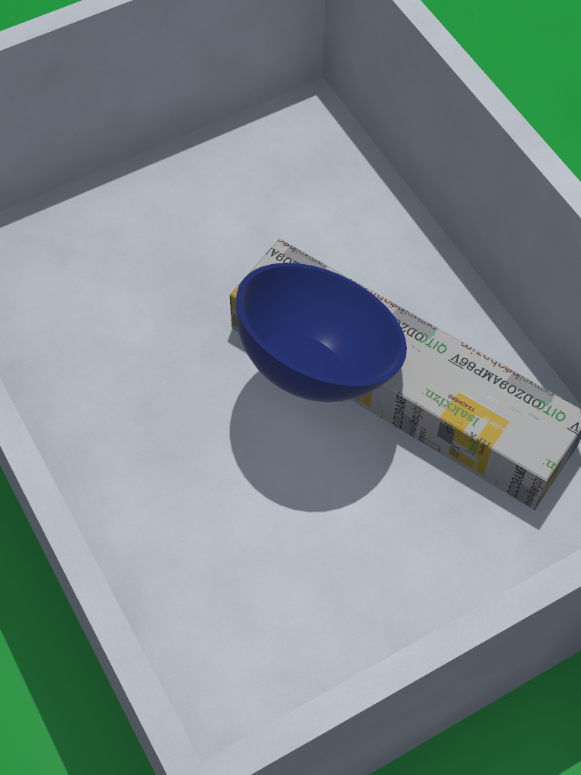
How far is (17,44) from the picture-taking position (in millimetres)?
651

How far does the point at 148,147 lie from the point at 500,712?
393mm

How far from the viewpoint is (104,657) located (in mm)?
509

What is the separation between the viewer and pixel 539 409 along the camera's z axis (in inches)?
25.01

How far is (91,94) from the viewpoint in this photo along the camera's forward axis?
0.706 m

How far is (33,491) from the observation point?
0.519 metres

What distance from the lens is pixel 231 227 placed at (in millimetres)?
737

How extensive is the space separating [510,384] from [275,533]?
5.60 inches

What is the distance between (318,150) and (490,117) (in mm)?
162

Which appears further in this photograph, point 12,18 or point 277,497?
point 12,18

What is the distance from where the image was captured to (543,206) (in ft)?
2.034

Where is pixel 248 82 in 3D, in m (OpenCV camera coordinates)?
(-0.026, -0.186, 0.767)

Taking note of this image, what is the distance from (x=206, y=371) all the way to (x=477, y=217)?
0.562ft

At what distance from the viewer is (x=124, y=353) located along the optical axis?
2.272ft

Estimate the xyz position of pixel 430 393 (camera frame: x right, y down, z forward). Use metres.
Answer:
(0.071, 0.003, 0.640)

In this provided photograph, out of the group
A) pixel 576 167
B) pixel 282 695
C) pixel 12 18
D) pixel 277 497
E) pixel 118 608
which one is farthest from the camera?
pixel 12 18

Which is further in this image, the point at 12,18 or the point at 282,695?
the point at 12,18

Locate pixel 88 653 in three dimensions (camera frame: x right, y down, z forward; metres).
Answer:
(-0.098, 0.129, 0.608)

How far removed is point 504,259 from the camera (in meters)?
0.683

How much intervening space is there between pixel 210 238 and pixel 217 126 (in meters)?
0.087

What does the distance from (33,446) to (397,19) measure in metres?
0.312

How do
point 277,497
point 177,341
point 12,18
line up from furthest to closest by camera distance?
point 12,18 → point 177,341 → point 277,497
